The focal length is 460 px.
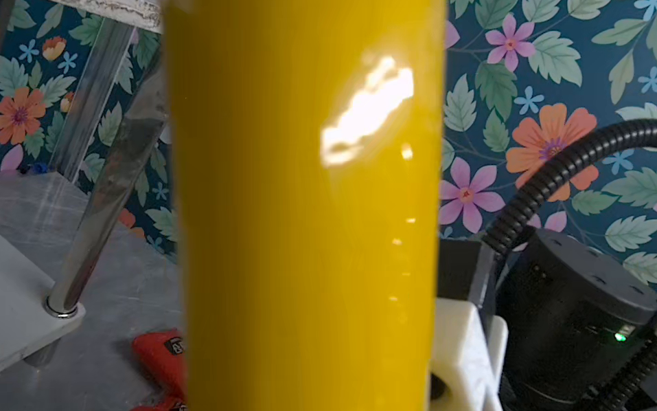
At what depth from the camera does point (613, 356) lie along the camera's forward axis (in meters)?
0.198

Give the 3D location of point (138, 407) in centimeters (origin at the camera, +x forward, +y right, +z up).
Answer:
(42.2, -18.4, -18.2)

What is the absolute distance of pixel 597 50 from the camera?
602 millimetres

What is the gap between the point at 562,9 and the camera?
1.980ft

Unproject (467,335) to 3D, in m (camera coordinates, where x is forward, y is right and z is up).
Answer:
(0.115, 0.035, -0.031)

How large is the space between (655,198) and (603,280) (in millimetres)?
517

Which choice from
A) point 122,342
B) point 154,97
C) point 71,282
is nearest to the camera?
point 154,97

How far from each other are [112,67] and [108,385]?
481 mm

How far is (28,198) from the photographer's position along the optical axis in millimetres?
641

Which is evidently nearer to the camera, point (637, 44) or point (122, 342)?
point (122, 342)

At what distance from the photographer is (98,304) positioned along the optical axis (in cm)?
55.1

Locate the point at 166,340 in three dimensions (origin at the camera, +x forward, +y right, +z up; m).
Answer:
(0.520, -0.190, -0.149)

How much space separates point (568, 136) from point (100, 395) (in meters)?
0.634

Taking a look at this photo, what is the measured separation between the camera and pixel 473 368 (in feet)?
0.382

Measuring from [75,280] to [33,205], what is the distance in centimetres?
29.1

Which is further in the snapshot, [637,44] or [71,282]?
[637,44]

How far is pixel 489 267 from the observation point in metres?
0.131

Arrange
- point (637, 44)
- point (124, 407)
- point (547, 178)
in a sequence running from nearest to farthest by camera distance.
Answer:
point (547, 178), point (124, 407), point (637, 44)

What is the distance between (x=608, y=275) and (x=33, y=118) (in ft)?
2.491

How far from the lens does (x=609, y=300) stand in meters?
0.189

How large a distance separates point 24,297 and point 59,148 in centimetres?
41.7

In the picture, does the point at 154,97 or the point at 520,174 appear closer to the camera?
the point at 154,97

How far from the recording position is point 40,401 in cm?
40.8
